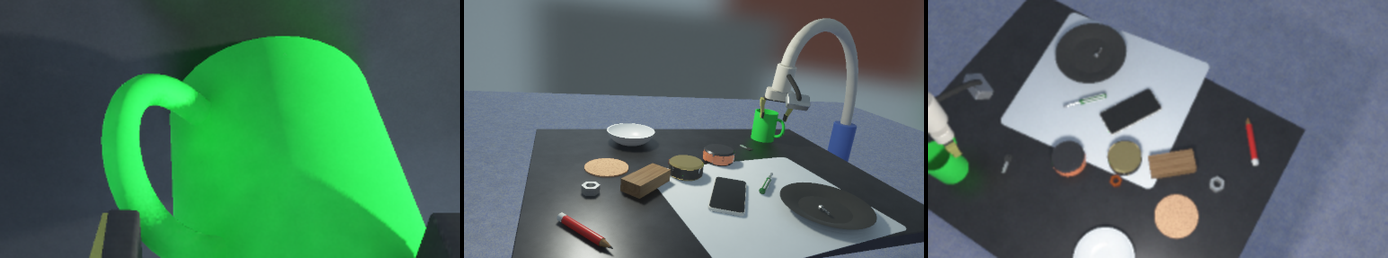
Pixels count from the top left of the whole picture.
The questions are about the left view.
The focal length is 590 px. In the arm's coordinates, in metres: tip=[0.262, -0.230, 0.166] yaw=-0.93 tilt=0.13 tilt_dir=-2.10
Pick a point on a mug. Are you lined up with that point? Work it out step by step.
Mug: at (277, 203)
Going straight down, the gripper lands at: (241, 29)
Error right in the image ≈ 0.001 m
Error up in the image ≈ -0.005 m
Image right, in the arm's axes = (cos(yaw), sin(yaw)) = (cos(-0.93), sin(-0.93)) = (0.598, -0.802)
Image up, in the arm's axes = (-sin(yaw), cos(yaw)) = (0.802, 0.598)
Move = error right × image right + error up × image up = 0.001 × (0.598, -0.802) + (-0.005) × (0.802, 0.598) = (-0.003, -0.004) m
New position = tip + move = (0.262, -0.230) + (-0.003, -0.004) = (0.259, -0.234) m
Length of the move = √((-0.003)² + (-0.004)²) = 0.005 m
Lined up (within 0.02 m)? 0.005 < 0.02, so yes
